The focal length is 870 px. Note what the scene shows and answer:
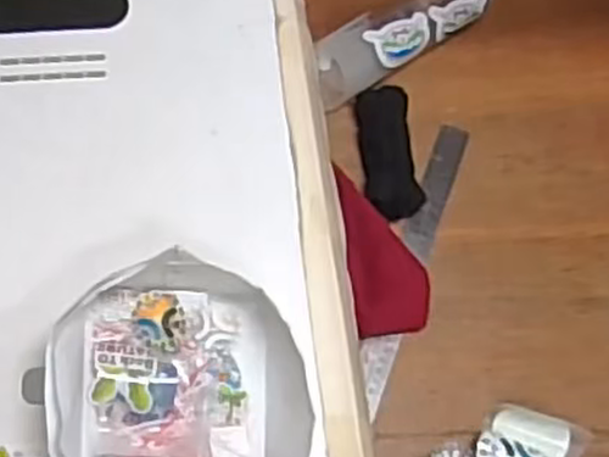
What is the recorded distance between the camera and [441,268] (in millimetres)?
823

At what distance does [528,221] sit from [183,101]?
36.5 centimetres

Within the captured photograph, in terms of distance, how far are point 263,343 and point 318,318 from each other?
0.045 m

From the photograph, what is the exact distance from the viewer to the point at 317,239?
633mm

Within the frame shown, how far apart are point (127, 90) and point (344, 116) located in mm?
286

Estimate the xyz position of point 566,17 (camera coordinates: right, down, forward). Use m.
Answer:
(0.254, -0.214, 0.965)

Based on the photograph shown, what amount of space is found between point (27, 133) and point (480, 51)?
50.6cm

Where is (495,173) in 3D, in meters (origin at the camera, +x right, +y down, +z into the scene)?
(0.169, -0.052, 0.876)

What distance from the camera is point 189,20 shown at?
0.681m

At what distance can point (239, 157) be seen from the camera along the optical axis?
639mm

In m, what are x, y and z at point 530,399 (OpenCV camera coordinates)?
(0.183, 0.144, 0.806)

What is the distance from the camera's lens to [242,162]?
637 millimetres

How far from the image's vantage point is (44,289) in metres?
0.578

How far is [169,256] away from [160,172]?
0.093 m

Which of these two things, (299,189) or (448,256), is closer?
(299,189)

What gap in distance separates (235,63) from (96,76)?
0.107 metres

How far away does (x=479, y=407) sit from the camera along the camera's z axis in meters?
0.783

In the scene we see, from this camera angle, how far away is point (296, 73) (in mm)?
685

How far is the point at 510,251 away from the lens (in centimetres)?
85.1

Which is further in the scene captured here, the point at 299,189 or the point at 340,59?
the point at 340,59
